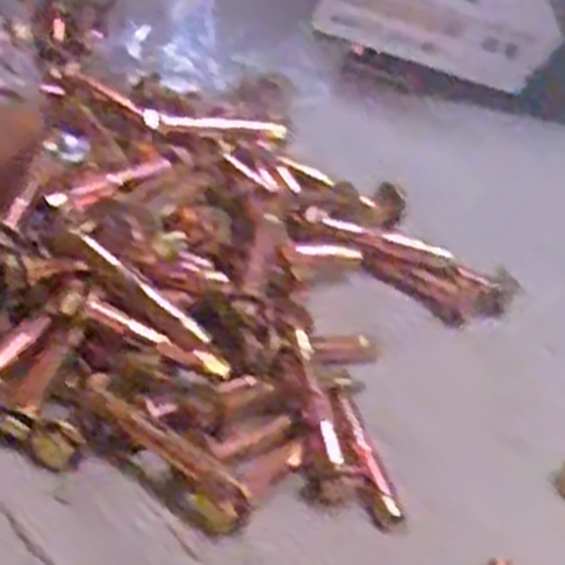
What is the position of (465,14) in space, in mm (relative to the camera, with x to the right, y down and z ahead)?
(92, -135, 545)

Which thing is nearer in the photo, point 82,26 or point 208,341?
point 208,341

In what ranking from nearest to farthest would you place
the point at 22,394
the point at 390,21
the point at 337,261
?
the point at 22,394, the point at 337,261, the point at 390,21

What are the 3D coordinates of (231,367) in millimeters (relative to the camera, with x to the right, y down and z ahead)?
(-18, 30, 365)

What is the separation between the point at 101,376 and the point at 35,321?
0.032m

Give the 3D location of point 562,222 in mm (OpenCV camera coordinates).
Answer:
(152, -32, 578)

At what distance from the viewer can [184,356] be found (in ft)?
1.165

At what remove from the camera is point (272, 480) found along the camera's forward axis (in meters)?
0.345

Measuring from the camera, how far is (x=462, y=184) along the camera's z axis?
1.892ft

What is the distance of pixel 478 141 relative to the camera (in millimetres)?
584

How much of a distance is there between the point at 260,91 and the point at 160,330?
0.210m

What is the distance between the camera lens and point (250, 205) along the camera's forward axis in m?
0.438

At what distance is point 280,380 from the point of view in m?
0.374

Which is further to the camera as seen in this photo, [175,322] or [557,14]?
[557,14]

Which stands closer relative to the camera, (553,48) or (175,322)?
(175,322)

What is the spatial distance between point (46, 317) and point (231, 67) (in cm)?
21.7

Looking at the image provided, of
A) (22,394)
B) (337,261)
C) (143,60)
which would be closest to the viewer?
(22,394)

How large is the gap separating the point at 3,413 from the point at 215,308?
86 millimetres

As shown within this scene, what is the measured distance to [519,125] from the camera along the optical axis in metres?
0.589

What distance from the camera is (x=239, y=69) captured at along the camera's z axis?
0.527 metres

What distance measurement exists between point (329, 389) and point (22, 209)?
0.135 m

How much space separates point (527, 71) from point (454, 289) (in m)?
0.182

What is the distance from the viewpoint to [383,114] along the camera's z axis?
56.9 cm
